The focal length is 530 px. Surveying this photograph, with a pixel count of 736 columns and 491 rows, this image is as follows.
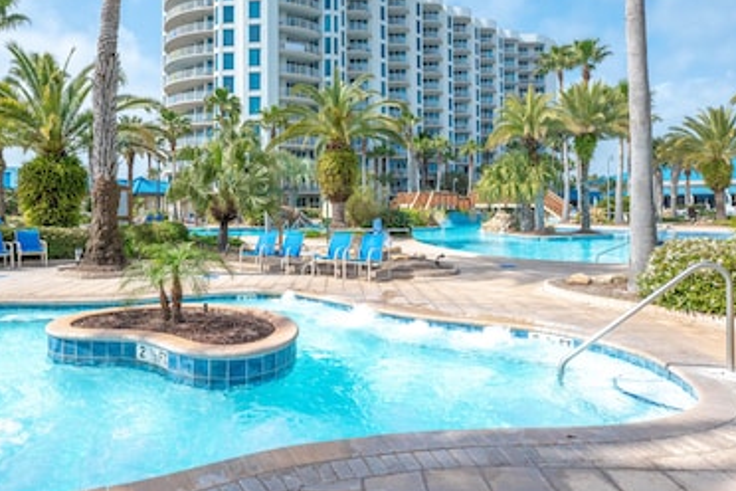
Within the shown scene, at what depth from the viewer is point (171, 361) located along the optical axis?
6.05 metres

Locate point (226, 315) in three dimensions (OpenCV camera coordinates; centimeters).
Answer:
(-202, 96, 730)

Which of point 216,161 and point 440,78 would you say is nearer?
point 216,161

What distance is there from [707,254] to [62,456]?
8.85m

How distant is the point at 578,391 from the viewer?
20.6 ft

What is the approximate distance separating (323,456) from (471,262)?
1425cm

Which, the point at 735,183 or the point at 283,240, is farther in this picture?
the point at 735,183

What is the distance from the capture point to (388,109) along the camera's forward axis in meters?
65.3

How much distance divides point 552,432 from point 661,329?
460 centimetres

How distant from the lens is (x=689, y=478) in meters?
3.56

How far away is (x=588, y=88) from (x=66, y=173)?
2789 centimetres

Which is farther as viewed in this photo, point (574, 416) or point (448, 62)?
point (448, 62)

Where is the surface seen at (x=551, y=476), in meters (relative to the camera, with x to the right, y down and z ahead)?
(1.06, 1.37, 3.47)

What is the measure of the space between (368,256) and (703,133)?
37283mm

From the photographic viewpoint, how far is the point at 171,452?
4.64 meters

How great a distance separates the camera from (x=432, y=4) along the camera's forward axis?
2768 inches

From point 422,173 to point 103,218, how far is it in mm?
59213

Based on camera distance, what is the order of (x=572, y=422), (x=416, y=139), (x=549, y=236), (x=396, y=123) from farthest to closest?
(x=416, y=139), (x=549, y=236), (x=396, y=123), (x=572, y=422)

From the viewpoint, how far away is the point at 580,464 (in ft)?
12.0

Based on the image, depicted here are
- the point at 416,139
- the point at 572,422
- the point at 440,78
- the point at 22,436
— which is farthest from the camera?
the point at 440,78

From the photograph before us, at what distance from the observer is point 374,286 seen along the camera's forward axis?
478 inches

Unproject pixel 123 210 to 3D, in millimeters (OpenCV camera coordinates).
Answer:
(-21131, -3008, 43094)

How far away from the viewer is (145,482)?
3.05m
